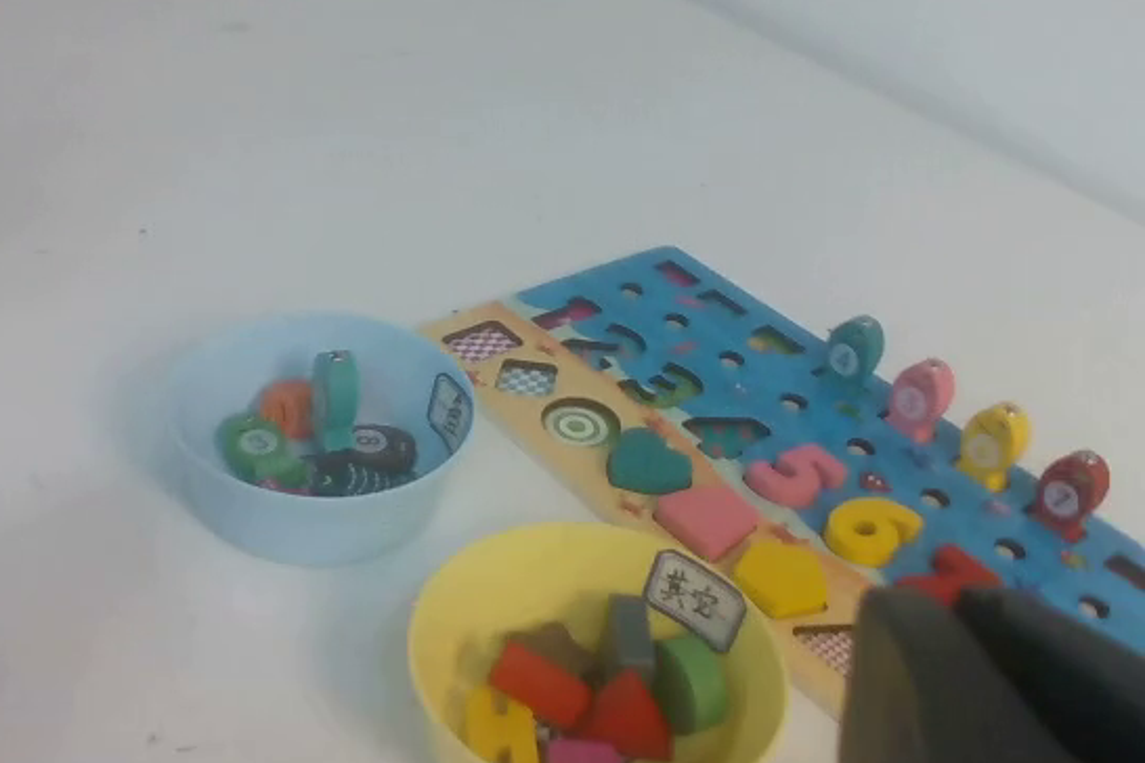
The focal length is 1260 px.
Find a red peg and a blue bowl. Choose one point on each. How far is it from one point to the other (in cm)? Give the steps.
Red peg: at (1072, 485), depth ≈ 52.2 cm
Blue bowl: at (416, 388), depth ≈ 53.2 cm
Difference across the image ≈ 27.1 cm
Depth difference = 53.2 - 52.2 = 1.0 cm
Straight-line distance = √(difference across the image² + depth difference²) = √(27.1² + 1.0²) = 27.1 cm
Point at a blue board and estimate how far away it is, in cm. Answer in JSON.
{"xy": [653, 315], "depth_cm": 64.4}
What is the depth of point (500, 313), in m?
0.63
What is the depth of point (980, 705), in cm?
8.9
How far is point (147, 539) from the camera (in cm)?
48.5
